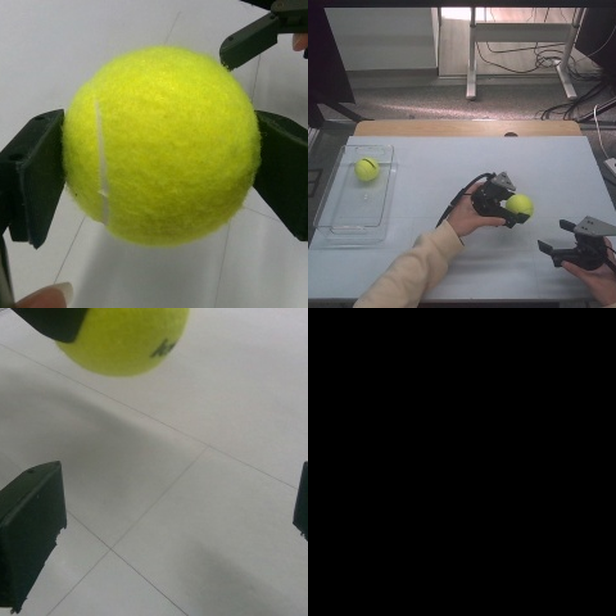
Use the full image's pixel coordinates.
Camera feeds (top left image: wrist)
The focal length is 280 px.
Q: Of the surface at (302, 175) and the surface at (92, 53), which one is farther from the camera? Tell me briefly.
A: The surface at (92, 53) is the farther one.
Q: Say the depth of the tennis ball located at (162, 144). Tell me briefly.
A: About 7.9 centimetres from the camera.
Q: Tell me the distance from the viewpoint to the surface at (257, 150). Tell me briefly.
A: The surface at (257, 150) sits about 9.6 centimetres away.
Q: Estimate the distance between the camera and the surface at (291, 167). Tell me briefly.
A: Approximately 8.7 centimetres.
